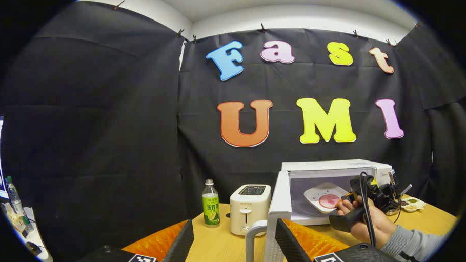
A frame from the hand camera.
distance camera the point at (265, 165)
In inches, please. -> 33.5 inches
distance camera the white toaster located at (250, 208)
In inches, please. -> 17.0 inches
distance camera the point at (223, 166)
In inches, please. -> 35.2 inches
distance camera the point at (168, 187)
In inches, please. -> 32.3 inches
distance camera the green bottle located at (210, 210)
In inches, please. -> 19.3 inches
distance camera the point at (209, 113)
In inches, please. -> 38.3 inches
